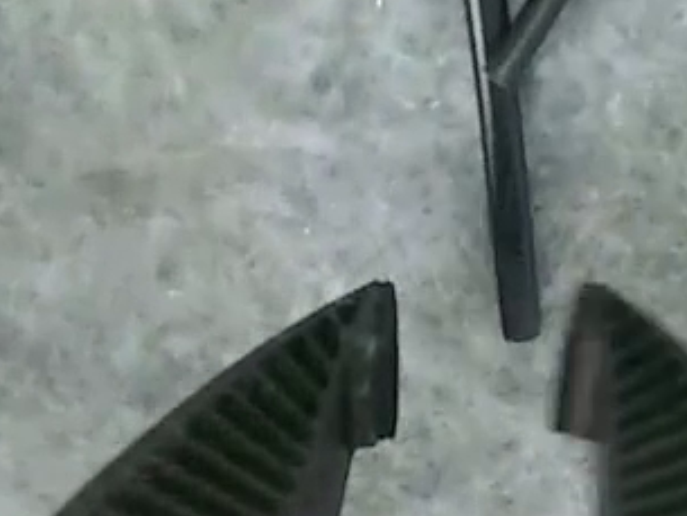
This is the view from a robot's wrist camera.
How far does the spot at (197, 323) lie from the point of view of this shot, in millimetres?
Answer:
approx. 147 millimetres
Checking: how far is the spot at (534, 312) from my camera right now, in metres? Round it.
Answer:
approx. 0.14 metres
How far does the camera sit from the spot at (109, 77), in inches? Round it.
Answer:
approx. 5 inches
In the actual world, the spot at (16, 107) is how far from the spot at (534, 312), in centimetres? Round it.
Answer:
approx. 8 centimetres
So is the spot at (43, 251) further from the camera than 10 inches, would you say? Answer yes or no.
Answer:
no
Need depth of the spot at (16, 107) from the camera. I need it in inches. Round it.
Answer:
approx. 6 inches
